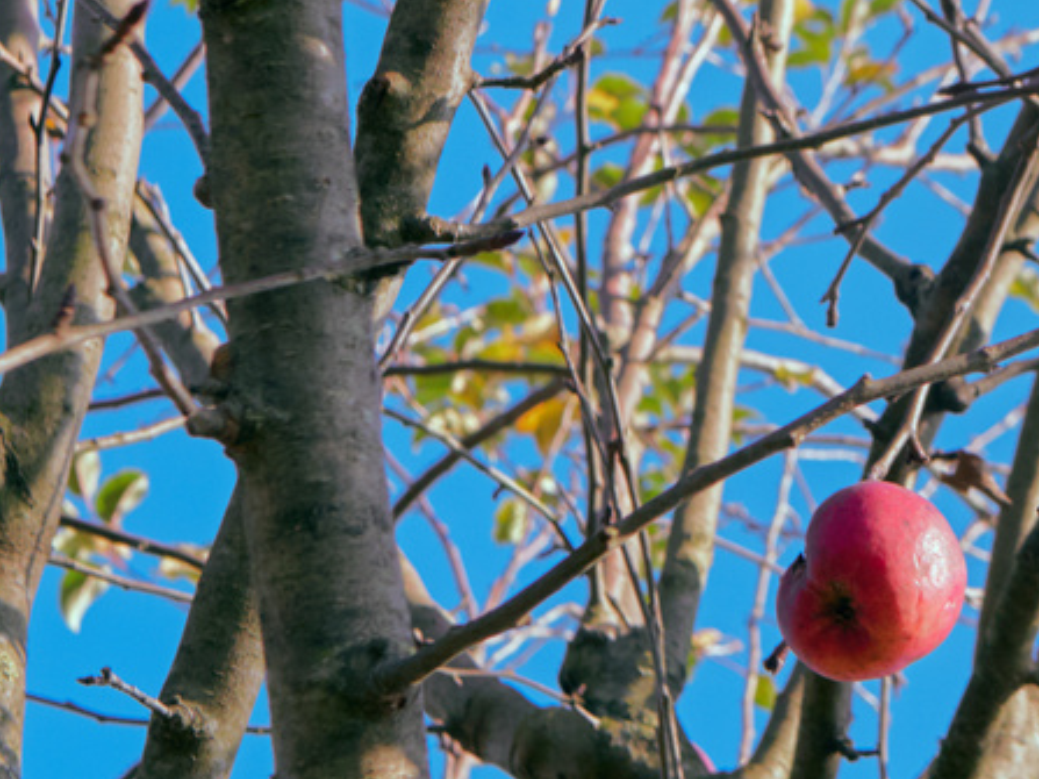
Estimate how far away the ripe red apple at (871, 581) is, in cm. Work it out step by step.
Edges: (870, 481), (870, 679)
True span ≈ 20.7 cm
Span in the image = 679 - 481 = 198 px
Focal length ≈ 2000 px
Depth = focal length * true span / span in the image = 2000 * 20.7 / 198 = 209.1 cm
